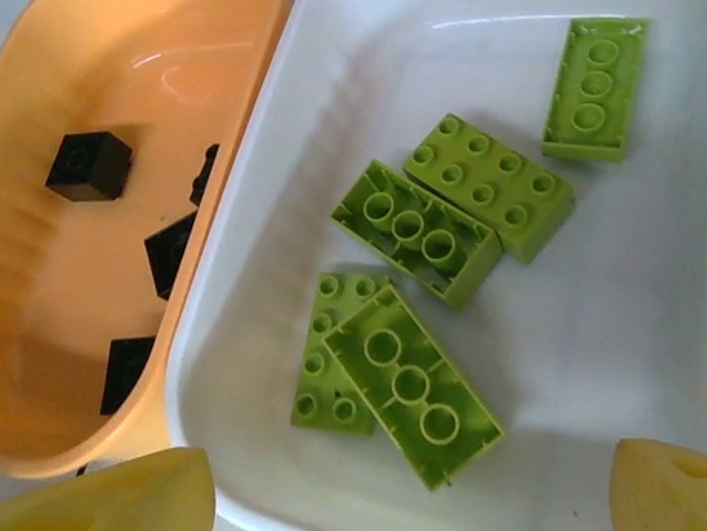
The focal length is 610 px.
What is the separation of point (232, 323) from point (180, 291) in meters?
0.02

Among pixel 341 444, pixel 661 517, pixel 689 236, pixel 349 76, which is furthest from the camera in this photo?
pixel 349 76

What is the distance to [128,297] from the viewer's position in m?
0.31

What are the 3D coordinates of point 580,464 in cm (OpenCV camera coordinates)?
(7.7, 6.7, 20.2)

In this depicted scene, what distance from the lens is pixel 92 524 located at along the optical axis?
0.230 ft

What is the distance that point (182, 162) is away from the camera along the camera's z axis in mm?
326

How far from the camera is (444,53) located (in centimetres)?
28.5

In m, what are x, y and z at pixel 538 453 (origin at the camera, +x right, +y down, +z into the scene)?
(0.065, 0.065, 0.209)

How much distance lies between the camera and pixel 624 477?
8.5 centimetres

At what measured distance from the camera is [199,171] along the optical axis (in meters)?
0.32

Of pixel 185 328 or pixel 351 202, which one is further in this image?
pixel 351 202

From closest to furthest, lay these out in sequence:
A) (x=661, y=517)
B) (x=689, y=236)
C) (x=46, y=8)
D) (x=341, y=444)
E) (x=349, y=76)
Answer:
(x=661, y=517), (x=689, y=236), (x=341, y=444), (x=349, y=76), (x=46, y=8)

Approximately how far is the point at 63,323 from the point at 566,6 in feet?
0.94

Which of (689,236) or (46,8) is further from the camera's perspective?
(46,8)

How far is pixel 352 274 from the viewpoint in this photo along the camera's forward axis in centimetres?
25.1

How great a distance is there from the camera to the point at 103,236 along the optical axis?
329 millimetres

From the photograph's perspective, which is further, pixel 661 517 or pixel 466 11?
pixel 466 11

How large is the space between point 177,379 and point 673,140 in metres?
0.20

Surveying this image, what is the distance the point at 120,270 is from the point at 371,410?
16.1cm

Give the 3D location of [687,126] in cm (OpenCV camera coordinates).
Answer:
(12.5, -5.2, 21.7)

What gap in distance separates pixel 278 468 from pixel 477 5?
0.712ft

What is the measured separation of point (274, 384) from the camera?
0.803 ft

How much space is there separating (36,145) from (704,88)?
31.7cm
